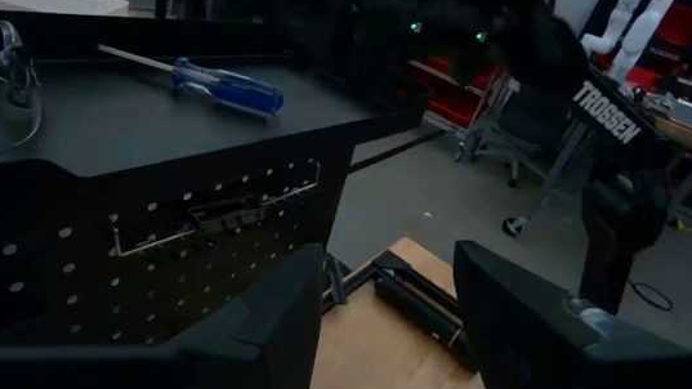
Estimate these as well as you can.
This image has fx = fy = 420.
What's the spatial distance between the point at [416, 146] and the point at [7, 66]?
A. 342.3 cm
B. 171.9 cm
A.
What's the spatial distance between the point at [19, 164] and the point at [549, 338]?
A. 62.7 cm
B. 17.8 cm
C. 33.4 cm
B.
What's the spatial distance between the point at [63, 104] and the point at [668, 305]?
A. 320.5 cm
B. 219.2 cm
A.
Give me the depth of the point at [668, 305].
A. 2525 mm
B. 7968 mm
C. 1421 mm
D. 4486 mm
A.
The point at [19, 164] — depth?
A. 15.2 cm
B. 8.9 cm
A.
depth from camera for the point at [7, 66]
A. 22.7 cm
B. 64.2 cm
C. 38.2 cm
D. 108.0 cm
A.
